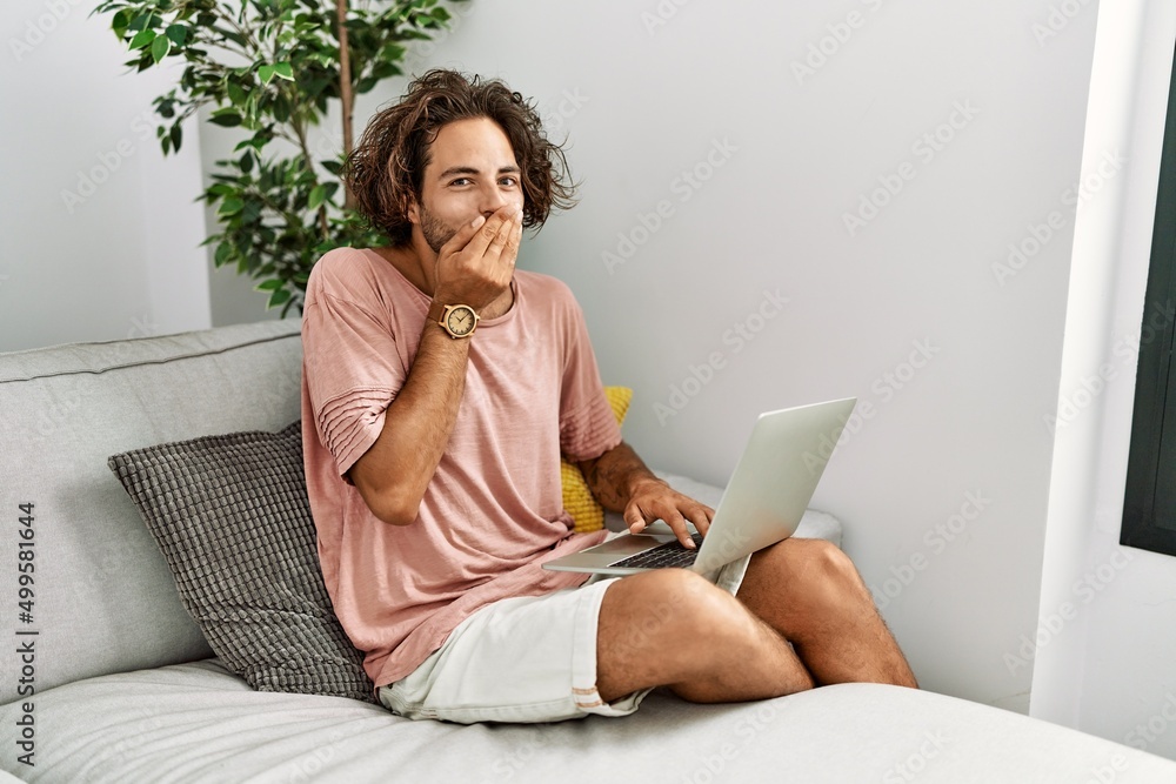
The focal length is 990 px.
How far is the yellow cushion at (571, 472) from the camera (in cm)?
176.5
